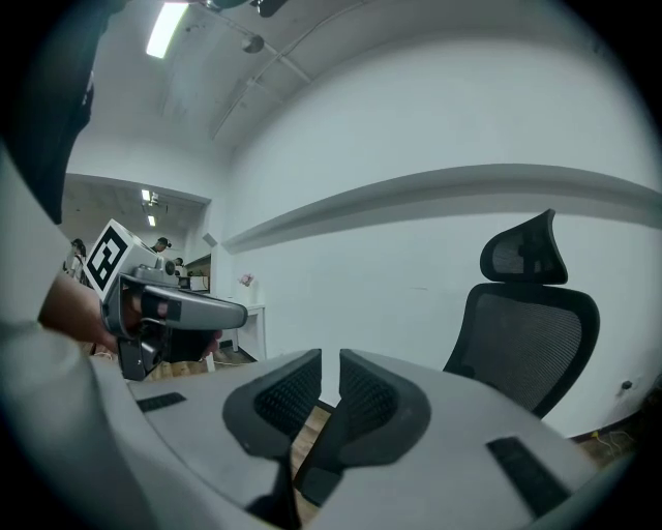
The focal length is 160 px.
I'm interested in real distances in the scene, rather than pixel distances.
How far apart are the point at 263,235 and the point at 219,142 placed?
1.995 meters

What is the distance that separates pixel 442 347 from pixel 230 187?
2.633 meters

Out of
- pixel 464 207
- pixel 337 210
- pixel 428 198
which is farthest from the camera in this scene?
pixel 337 210

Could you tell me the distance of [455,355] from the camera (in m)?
0.460

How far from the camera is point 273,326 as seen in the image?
48.81 inches

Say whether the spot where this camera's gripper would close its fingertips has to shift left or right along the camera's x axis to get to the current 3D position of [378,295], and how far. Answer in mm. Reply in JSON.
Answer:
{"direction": "right", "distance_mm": 241}

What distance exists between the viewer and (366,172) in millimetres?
668

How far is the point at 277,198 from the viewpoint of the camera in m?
1.059

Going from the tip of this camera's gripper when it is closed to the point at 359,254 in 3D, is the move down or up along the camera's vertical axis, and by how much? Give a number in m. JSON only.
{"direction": "up", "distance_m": 0.120}

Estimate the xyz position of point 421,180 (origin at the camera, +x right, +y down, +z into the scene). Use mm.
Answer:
(396, -379, 586)

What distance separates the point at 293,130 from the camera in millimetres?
1035

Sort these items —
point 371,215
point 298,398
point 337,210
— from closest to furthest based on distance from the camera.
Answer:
point 298,398 → point 371,215 → point 337,210

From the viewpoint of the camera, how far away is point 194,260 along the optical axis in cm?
302.7

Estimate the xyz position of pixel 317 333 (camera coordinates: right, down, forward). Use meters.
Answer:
(-0.098, 0.441, 0.973)

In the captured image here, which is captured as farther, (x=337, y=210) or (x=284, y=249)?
(x=284, y=249)

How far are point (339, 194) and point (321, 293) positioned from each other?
1.945ft

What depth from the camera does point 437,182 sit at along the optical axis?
1.904 feet

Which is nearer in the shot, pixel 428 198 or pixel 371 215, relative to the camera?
pixel 428 198

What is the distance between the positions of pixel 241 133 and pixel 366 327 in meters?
2.852

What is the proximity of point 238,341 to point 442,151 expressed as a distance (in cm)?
240.1

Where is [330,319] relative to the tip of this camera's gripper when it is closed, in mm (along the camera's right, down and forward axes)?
(-2, 269, 815)

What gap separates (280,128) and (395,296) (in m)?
1.708

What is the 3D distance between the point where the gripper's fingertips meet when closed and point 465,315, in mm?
669

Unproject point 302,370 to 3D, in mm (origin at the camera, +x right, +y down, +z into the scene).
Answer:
(-17, 61, 82)

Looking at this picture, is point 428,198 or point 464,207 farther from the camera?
point 428,198

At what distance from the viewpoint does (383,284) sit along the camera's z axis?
0.759 metres

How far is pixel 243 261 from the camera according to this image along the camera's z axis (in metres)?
1.616
